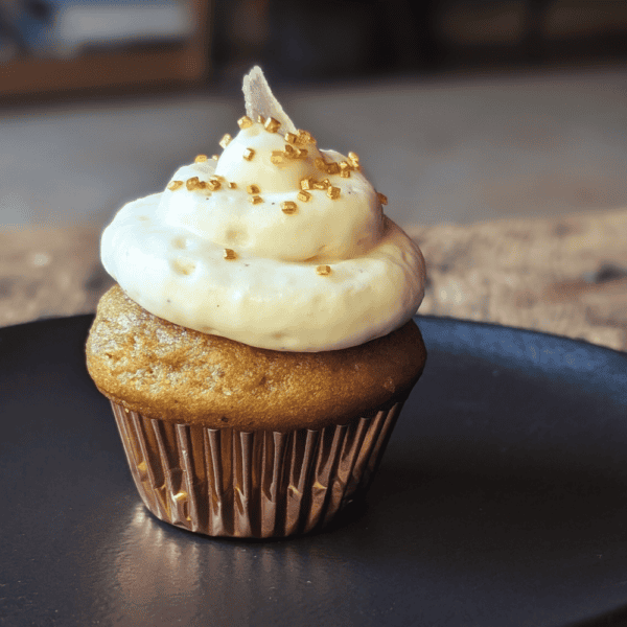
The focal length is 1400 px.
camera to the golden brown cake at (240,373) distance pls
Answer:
around 202mm
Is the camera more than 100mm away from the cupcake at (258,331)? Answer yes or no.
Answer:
yes
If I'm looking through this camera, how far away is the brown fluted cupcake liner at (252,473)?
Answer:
around 211mm
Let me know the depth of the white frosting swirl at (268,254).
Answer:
around 204mm
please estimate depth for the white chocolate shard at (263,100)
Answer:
around 218mm
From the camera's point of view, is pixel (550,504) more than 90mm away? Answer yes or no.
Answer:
yes
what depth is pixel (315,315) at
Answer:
around 198mm
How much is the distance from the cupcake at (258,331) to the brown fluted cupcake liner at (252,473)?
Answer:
around 25mm
